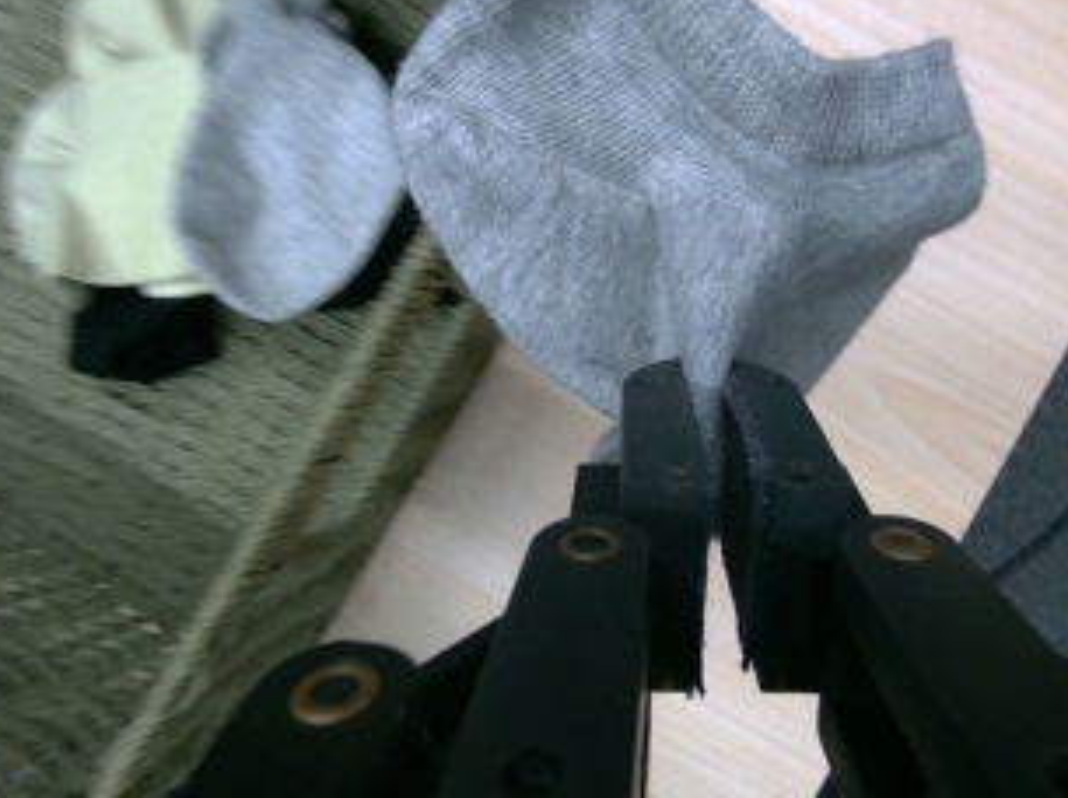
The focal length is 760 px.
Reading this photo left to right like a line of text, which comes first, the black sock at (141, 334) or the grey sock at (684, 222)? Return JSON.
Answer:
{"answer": "the black sock"}
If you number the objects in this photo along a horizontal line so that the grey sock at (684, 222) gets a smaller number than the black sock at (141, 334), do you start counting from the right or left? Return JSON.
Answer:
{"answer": "right"}
